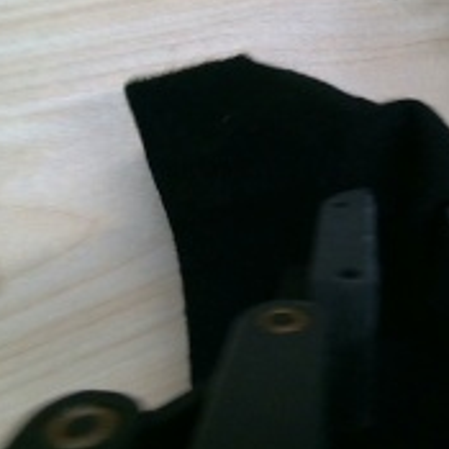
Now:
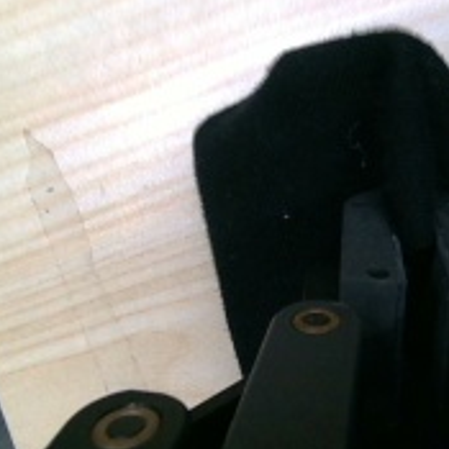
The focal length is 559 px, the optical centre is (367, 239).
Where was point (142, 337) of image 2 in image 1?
out of view
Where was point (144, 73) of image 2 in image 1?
out of view
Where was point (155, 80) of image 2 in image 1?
out of view
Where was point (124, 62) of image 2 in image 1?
out of view
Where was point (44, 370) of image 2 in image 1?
out of view
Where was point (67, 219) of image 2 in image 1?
out of view
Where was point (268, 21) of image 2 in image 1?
out of view
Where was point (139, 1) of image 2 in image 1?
out of view
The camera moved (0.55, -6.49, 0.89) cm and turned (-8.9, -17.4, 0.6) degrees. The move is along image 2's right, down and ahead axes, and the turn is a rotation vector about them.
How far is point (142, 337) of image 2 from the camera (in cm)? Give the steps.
Match in image 1: out of view, so can't triangulate
Estimated depth ≈ 13.5 cm
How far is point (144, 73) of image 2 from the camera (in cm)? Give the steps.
Match in image 1: out of view, so can't triangulate
Estimated depth ≈ 13.6 cm
